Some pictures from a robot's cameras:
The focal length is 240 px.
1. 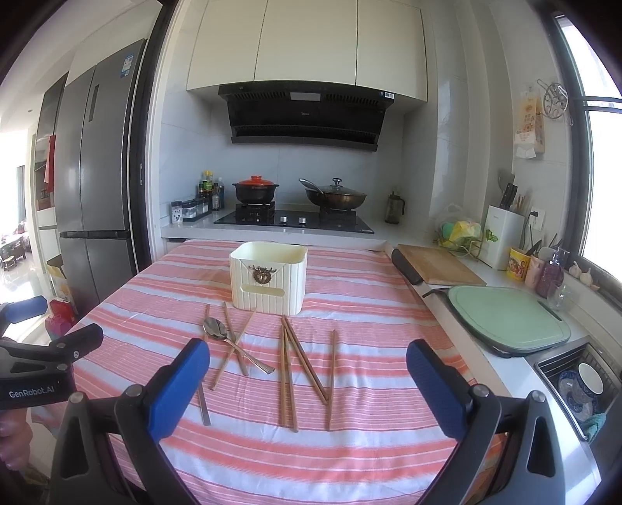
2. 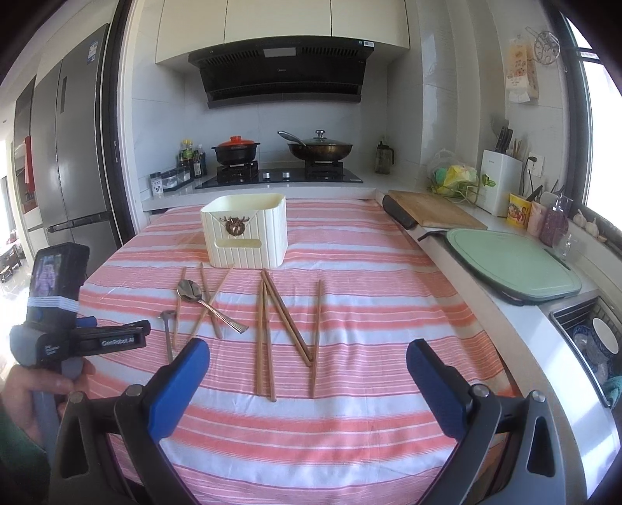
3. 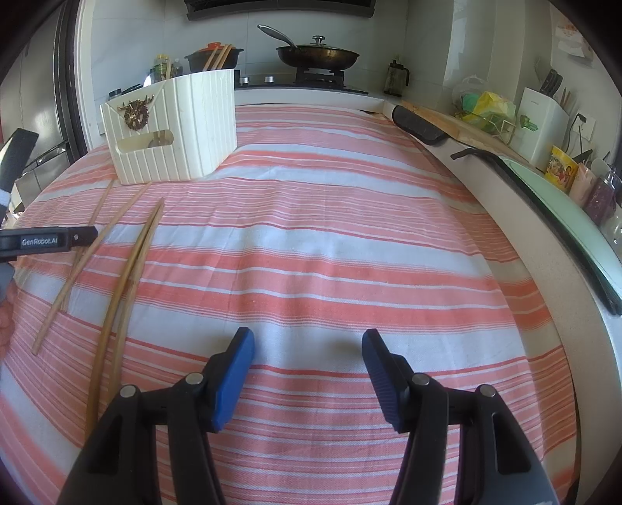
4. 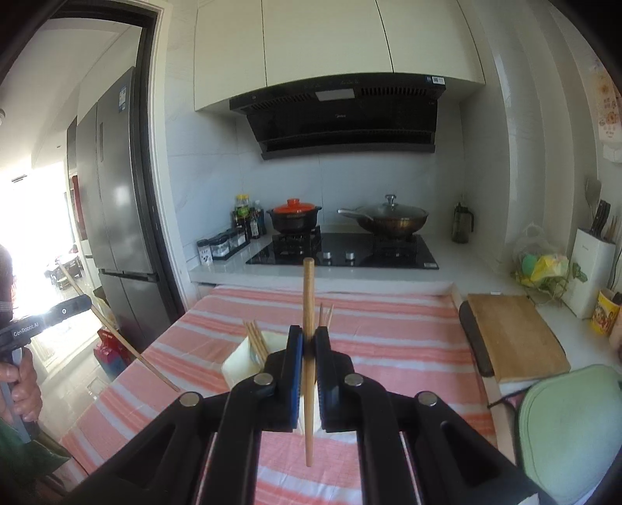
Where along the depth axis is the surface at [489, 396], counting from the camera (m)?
0.303 meters

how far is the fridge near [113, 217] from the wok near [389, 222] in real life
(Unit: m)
1.309 meters

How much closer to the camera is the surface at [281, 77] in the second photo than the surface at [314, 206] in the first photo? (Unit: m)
0.526 meters

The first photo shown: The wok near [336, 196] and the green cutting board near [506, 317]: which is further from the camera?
the wok

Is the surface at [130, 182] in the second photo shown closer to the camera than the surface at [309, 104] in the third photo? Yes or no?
no

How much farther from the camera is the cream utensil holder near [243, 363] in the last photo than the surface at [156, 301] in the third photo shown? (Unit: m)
0.261 meters

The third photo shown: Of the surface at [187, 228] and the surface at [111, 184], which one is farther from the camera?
the surface at [111, 184]

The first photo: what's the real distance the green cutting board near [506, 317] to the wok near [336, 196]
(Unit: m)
0.870 meters

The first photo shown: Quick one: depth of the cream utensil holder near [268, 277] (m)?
0.482 meters

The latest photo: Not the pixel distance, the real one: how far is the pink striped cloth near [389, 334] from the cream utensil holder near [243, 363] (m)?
0.364 meters

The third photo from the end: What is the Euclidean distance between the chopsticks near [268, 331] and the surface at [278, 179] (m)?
0.801 meters

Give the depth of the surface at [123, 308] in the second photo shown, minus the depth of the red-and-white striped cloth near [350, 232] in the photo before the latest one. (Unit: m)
0.167 meters

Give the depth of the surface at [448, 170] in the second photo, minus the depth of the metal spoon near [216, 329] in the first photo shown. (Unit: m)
0.311 meters

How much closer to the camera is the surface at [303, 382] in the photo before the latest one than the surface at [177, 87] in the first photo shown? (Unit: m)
0.686 meters

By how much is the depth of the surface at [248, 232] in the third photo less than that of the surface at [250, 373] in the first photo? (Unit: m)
0.173 meters

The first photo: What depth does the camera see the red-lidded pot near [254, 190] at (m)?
1.131 meters

